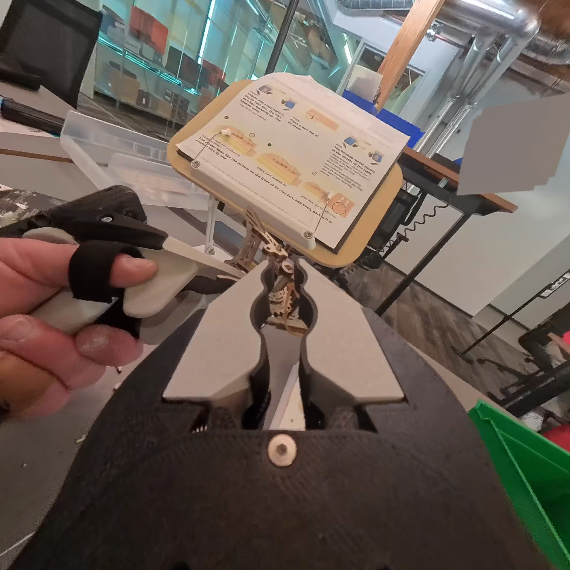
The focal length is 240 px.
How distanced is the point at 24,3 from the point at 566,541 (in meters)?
2.364

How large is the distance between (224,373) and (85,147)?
0.762m

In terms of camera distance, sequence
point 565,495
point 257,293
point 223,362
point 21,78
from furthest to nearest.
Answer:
point 21,78, point 565,495, point 257,293, point 223,362

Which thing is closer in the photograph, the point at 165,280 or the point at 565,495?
the point at 165,280

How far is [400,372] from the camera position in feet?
0.230

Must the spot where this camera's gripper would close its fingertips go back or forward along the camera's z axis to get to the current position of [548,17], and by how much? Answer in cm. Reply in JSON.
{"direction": "forward", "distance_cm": 223.8}

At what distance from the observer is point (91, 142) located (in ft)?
1.873

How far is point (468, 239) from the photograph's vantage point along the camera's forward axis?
150.76 inches

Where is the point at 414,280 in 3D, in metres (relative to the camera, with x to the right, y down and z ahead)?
(2.406, -0.075, 4.450)

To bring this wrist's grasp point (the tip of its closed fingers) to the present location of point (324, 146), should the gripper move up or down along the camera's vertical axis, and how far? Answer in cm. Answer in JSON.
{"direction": "up", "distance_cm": 21.5}

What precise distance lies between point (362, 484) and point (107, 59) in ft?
19.128

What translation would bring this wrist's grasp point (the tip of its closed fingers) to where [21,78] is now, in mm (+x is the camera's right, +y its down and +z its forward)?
(-833, -637, 604)

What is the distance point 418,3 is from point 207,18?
4.051 meters

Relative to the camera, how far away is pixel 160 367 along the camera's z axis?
7.1 cm

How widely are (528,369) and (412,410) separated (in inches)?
198.80

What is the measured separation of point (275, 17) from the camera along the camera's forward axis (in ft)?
12.771

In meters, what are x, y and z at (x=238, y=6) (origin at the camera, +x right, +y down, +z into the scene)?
(-0.821, -4.924, 4.227)

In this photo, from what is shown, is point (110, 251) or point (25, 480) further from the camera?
point (25, 480)

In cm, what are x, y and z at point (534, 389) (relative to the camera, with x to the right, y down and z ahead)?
(171.4, 72.2, 164.5)

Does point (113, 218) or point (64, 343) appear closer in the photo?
point (64, 343)

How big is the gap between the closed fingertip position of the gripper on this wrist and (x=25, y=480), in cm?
23.5

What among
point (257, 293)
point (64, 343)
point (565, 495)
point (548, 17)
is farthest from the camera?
point (548, 17)

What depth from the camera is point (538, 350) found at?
2.300m

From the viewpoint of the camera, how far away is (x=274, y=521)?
1.59 inches

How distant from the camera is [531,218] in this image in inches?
136.85

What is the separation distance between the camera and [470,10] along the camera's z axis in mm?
2024

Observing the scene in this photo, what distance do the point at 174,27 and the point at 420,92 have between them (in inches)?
162.63
